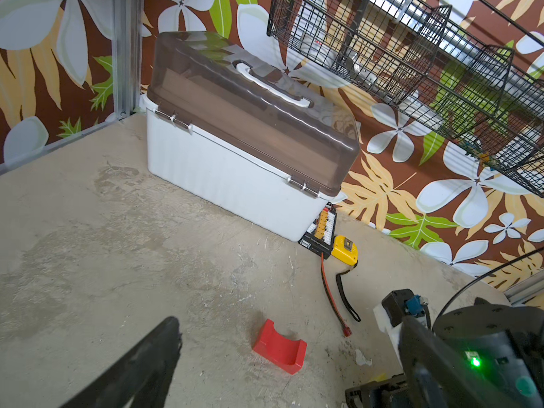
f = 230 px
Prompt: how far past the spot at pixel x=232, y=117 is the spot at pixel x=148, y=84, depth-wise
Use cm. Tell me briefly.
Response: About 22.2 centimeters.

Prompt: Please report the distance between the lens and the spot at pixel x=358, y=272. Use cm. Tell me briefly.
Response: Depth: 46.6 centimeters.

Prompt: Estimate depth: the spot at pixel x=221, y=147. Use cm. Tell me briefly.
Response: I'd estimate 35.8 centimeters.

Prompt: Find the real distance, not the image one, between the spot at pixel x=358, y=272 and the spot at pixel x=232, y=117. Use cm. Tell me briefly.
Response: My estimate is 36.9 centimeters.

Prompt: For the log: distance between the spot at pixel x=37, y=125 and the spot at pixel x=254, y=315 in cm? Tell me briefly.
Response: I get 47.1 centimeters.

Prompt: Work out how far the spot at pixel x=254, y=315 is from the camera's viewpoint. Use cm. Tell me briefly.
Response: Its depth is about 33.1 centimeters.

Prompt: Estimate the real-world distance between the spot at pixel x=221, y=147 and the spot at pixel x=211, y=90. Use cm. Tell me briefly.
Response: About 7.4 centimeters.

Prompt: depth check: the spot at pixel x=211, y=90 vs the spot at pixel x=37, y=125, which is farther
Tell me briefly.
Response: That would be the spot at pixel x=37, y=125.

